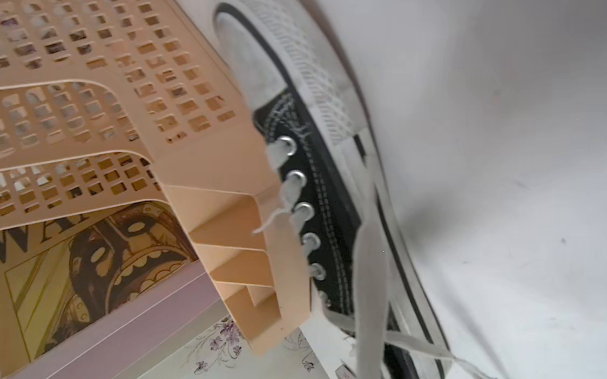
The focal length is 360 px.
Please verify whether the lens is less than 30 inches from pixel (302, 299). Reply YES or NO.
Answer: YES
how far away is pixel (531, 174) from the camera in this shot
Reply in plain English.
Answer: That's 4.4 inches.
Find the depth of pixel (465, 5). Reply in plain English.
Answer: Somewhere near 4.3 inches.
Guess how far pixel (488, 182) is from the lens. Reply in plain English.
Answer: Pixel (488, 182) sits about 5.1 inches away.
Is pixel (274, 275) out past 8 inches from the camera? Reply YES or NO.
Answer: YES
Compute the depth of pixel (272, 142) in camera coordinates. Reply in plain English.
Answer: The camera is 7.6 inches from pixel (272, 142).
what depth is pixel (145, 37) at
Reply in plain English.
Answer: About 14.5 inches from the camera.
